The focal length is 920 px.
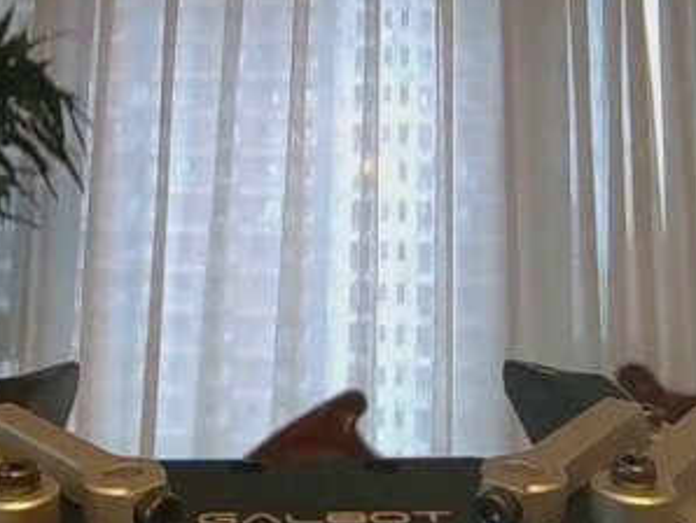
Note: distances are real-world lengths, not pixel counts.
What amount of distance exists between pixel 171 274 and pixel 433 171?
2.496 ft

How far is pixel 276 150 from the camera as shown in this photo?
8.244 feet

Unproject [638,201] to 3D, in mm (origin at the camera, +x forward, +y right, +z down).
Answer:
(2516, 762, -164)

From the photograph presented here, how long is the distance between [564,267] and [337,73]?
795mm

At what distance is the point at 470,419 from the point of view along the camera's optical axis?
246.3cm

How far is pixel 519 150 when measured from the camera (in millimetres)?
2518

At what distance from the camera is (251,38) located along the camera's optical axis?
253.7cm

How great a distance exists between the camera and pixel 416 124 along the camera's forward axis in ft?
8.271

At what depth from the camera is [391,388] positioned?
8.089 feet

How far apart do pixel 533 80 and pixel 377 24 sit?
453mm

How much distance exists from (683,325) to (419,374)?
2.256ft

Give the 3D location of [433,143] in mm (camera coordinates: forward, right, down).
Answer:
(2517, 228, -324)

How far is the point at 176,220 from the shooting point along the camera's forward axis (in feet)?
8.195

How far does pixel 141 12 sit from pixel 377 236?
3.043 feet

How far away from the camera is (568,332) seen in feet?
8.147

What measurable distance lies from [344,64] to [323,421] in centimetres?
109.3

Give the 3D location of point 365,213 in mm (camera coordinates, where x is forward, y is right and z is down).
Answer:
(2501, 44, -133)

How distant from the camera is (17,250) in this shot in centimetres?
251.0
